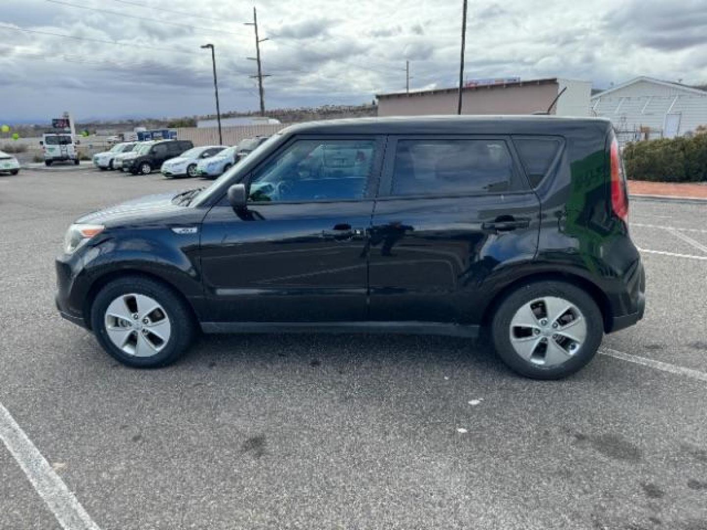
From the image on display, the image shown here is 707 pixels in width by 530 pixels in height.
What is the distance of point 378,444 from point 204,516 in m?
0.96

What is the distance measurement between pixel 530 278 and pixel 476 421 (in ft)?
3.38

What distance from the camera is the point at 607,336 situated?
4.06 meters

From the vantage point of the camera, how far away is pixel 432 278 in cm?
332

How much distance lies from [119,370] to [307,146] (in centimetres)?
213

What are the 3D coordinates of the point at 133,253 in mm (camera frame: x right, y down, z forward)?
(-1514, -79, 3396)

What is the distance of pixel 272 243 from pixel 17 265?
5.35 meters

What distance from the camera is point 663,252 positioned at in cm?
665

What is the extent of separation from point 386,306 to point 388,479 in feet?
4.02

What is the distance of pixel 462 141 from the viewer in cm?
329

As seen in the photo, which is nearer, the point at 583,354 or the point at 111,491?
the point at 111,491

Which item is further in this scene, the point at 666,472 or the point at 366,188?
the point at 366,188

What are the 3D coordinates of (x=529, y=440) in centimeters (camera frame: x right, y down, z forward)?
(97, 97, 273)

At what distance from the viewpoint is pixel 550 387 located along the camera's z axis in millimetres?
3293

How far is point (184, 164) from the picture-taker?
2209cm

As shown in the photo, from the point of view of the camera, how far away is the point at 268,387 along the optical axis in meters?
3.35

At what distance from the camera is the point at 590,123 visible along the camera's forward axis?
3.24 meters

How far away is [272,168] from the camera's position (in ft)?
11.1

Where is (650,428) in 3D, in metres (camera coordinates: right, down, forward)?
(1.69, 0.93, 2.82)

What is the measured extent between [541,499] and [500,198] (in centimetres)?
179

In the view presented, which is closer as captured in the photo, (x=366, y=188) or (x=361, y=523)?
(x=361, y=523)
